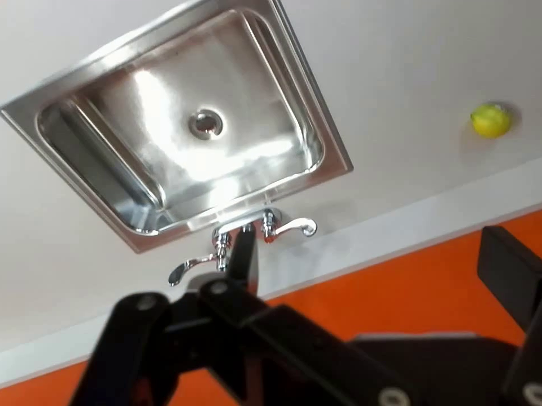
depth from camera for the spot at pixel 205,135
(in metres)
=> 0.762m
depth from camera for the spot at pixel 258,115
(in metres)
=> 0.720m
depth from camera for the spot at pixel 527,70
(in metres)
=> 0.614m
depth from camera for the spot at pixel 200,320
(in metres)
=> 0.113m
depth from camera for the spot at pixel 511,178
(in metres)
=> 0.718m
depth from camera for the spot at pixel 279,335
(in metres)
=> 0.089m
